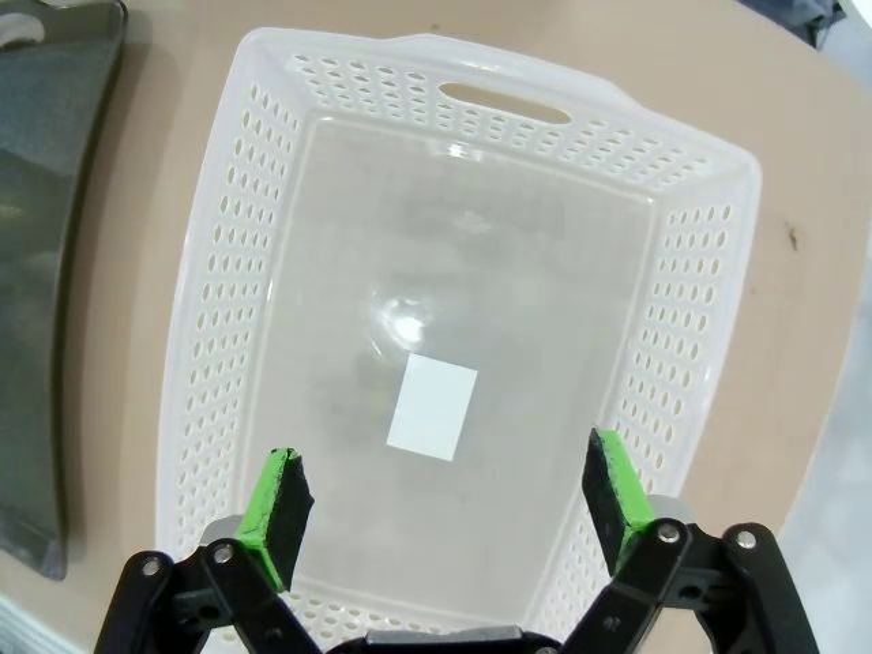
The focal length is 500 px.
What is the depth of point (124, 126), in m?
0.24
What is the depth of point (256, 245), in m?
0.22
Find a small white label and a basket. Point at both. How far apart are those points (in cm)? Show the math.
Small white label: at (438, 387), depth: about 25.3 cm
Basket: at (458, 259), depth: about 24.4 cm
Gap in the image plane: about 6.5 cm
Depth gap = 25.3 - 24.4 = 0.9 cm
Total distance = sqrt(gap in the image plane^2 + depth gap^2) = sqrt(6.5^2 + 0.9^2) = 6.6 cm
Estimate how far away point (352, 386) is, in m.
0.25
